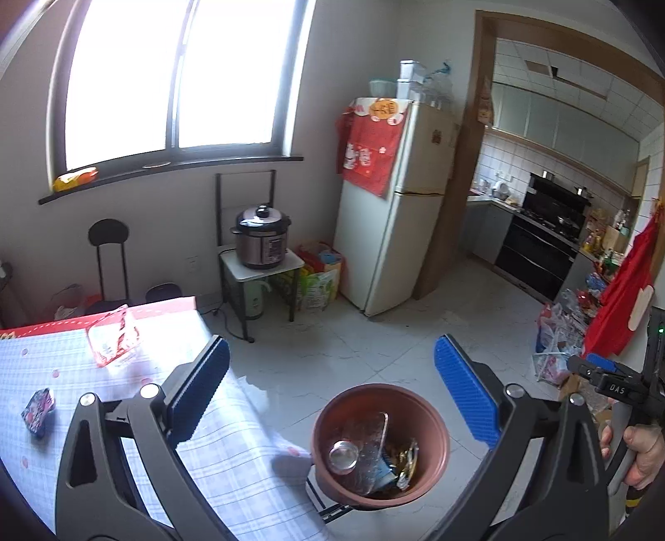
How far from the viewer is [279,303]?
68.00 inches

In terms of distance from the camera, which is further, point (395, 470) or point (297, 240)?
point (297, 240)

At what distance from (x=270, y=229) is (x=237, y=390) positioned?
0.879 m

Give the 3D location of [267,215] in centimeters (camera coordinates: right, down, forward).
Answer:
(-31.9, -25.1, 121.2)

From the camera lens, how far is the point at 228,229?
4.698 feet

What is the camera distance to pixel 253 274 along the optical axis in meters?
1.226

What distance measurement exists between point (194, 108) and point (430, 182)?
1.438 meters

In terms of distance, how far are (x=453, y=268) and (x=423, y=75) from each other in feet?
6.689

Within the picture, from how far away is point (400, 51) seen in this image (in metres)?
1.422

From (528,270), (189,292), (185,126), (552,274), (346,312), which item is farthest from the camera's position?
(528,270)

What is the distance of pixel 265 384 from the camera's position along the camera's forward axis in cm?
116.4

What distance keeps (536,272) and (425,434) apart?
9.275ft

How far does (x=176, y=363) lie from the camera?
406mm

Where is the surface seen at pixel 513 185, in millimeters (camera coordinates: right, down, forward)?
(2395, -1084, 2660)

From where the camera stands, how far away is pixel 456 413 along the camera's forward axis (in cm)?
110.7

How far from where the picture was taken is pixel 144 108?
2.856 feet

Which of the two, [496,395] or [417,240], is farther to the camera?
[417,240]
